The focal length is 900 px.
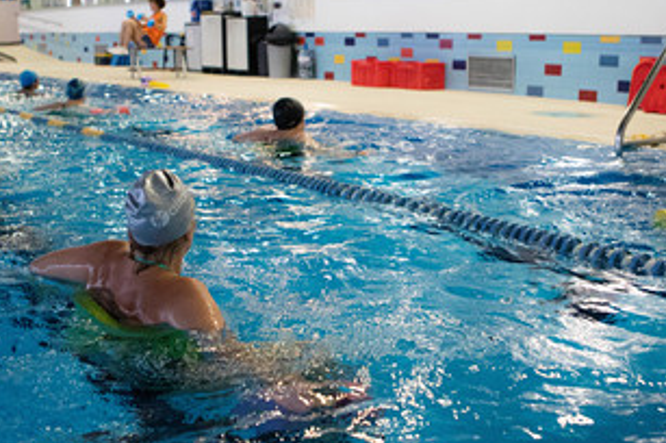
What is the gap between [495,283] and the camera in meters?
3.76

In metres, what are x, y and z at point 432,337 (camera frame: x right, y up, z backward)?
(0.35, -0.40, -3.11)

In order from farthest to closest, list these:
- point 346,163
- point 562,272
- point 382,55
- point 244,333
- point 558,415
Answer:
point 382,55 > point 346,163 > point 562,272 > point 244,333 > point 558,415

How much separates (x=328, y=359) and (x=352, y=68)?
37.2ft

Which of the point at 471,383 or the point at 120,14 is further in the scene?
the point at 120,14

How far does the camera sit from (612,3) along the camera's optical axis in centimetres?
1030

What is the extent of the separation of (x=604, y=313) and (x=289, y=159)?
3.79 metres

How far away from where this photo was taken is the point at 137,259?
2800 mm

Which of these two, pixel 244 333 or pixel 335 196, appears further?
pixel 335 196

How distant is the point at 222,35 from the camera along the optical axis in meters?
16.1

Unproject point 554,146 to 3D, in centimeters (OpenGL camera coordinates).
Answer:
(176, 59, -710)

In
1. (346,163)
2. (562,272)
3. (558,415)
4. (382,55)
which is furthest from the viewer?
(382,55)

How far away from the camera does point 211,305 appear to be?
270 centimetres

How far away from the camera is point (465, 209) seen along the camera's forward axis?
16.6ft

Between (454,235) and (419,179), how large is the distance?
1.46 m

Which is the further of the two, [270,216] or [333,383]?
[270,216]

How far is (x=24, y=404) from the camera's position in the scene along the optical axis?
2574 millimetres

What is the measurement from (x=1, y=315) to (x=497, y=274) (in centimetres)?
201

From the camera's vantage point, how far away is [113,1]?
2134 centimetres

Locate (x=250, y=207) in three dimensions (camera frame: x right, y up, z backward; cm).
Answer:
(-49, 8, -536)

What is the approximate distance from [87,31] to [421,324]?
20.8m

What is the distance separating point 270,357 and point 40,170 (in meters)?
4.39

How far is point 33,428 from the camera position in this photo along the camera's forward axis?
7.96 feet
